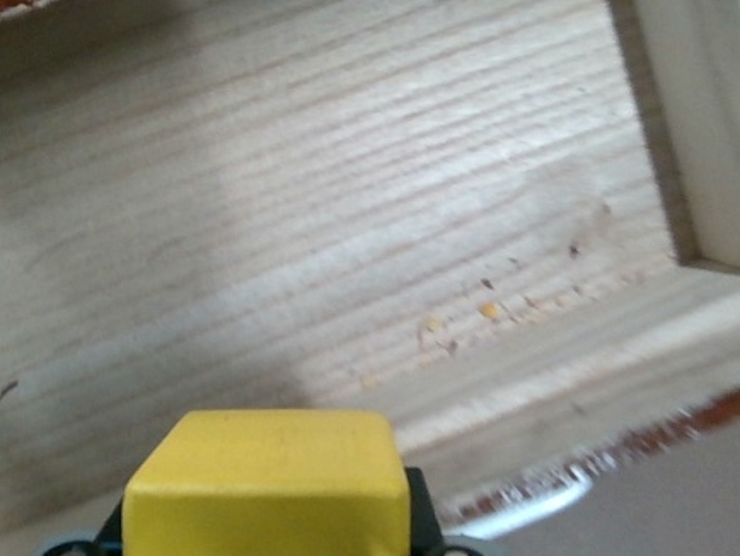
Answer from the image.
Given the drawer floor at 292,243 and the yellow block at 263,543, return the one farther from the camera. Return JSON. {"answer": "drawer floor"}
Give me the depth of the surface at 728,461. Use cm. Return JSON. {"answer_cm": 39.8}
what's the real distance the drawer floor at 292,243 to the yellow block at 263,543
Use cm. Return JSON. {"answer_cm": 13.0}
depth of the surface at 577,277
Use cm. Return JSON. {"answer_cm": 24.7}
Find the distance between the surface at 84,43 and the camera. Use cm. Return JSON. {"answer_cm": 20.7}
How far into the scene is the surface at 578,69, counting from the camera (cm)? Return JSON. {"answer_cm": 23.1}
